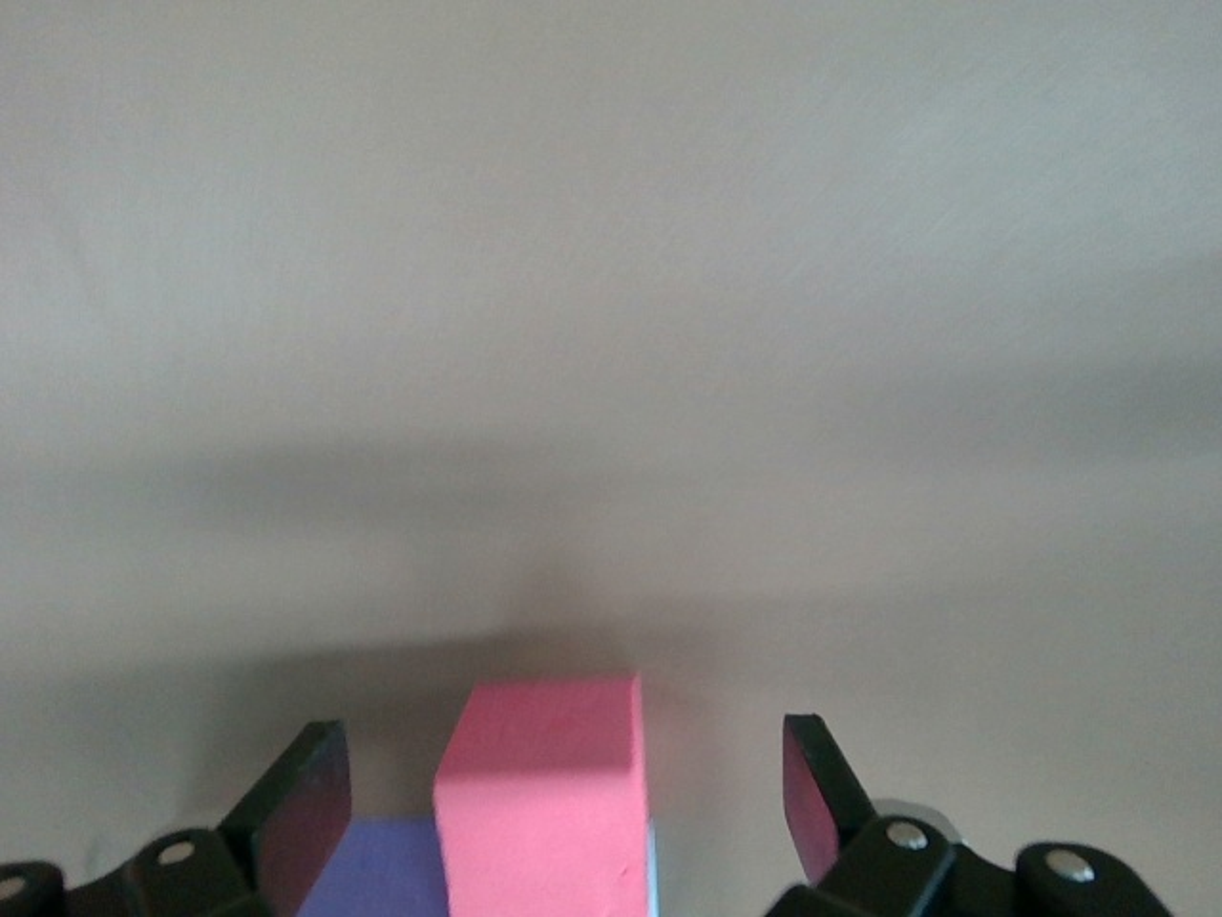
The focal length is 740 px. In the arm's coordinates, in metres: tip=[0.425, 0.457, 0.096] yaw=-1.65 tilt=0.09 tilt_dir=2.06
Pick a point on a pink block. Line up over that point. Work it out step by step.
Pink block: pixel (541, 803)
Going straight down, the gripper lands at: (602, 585)
Offset right in the picture: about -0.012 m
Offset up in the picture: about -0.040 m
Picture right, in the arm's axes = (cos(yaw), sin(yaw)) = (cos(-1.65), sin(-1.65)) = (-0.079, -0.997)
Picture up, in the arm's axes = (-sin(yaw), cos(yaw)) = (0.997, -0.079)
Move = offset right * picture right + offset up * picture up = -0.012 * (-0.079, -0.997) + (-0.040) * (0.997, -0.079) = (-0.039, 0.015) m
Goal = tip + move = (0.425, 0.457) + (-0.039, 0.015) = (0.386, 0.472) m
Distance to move = sqrt((-0.039)^2 + 0.015^2) = 0.042 m
Lined up before the move (within 0.02 m)? 0.042 >= 0.02, so no
